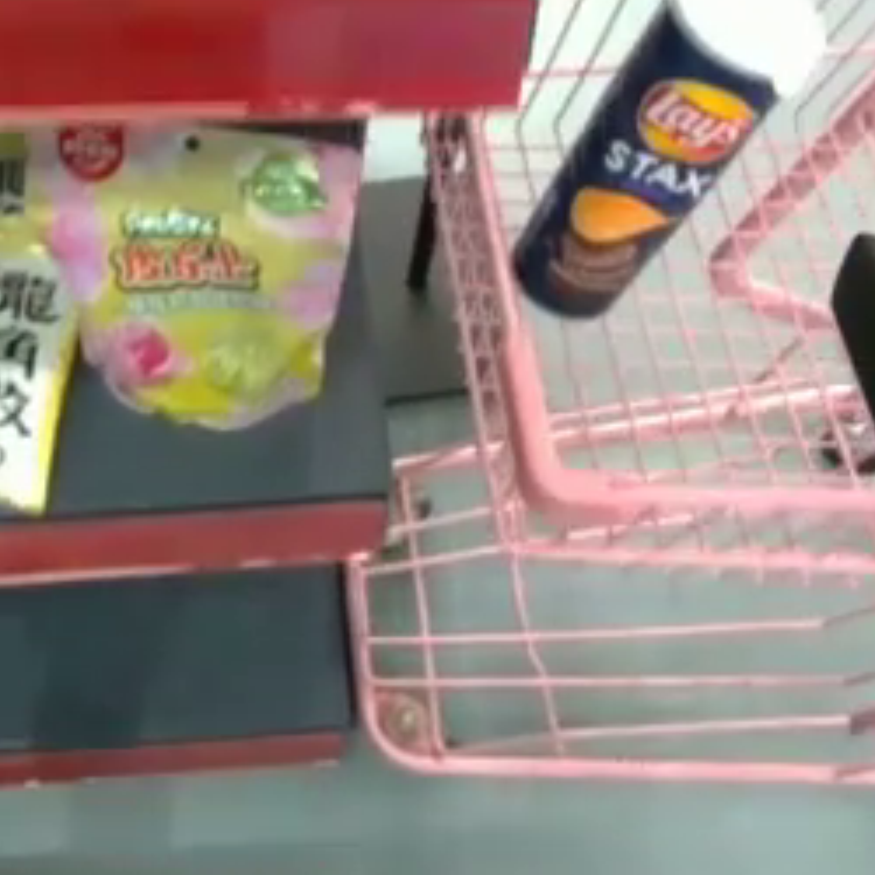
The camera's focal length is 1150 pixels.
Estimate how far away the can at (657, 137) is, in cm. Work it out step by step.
Physical span ≈ 6.3 cm
Endpoints: (598, 101), (715, 173)
Apparent span = √((715 - 598)² + (173 - 101)²) = 137 px
Depth = focal length × physical span / apparent span = 1150 × 6.3 / 137 = 52.9 cm
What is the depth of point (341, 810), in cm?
108.6
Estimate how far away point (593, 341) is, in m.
1.323
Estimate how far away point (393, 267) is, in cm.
136.4
